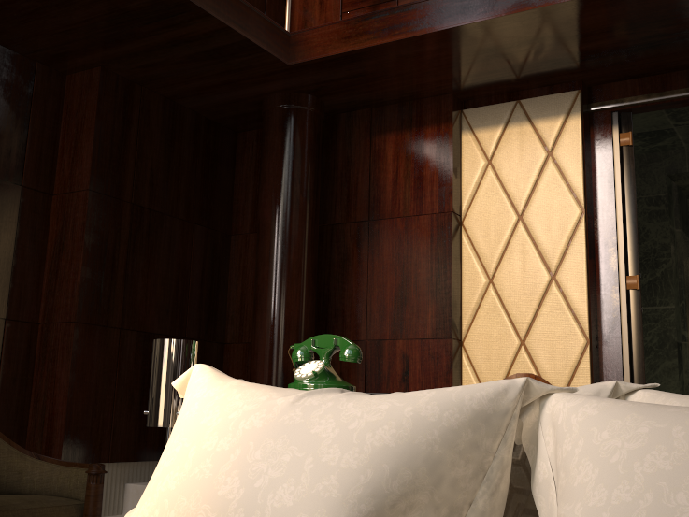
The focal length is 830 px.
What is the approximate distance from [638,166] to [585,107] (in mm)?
1524

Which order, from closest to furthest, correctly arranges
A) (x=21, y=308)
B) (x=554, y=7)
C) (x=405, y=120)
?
(x=554, y=7) < (x=21, y=308) < (x=405, y=120)

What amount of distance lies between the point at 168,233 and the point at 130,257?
0.31 m

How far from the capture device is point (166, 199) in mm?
4225

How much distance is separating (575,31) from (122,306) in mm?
2376

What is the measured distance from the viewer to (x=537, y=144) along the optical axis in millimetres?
3929

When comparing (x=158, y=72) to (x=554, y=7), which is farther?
(x=158, y=72)

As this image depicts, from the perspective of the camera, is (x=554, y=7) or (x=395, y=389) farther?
(x=395, y=389)

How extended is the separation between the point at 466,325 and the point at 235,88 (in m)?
1.64

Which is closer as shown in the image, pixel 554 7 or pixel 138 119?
pixel 554 7

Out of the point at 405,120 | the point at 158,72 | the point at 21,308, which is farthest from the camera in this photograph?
the point at 405,120

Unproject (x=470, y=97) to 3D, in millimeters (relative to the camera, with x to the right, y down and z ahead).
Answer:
(637, -812, 4167)

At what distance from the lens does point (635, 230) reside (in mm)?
3812

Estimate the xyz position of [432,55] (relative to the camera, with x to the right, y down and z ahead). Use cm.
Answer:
(39, -91, 369)

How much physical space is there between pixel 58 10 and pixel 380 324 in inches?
80.3

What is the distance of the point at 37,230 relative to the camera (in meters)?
3.81

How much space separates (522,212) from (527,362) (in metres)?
0.70

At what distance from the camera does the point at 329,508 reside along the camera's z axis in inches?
32.5

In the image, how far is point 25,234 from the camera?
375 cm

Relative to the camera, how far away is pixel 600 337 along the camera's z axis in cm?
376

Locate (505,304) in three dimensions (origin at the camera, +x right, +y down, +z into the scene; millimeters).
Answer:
(747, 212, 3876)

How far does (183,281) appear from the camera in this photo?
4.30 metres

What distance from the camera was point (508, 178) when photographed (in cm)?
398
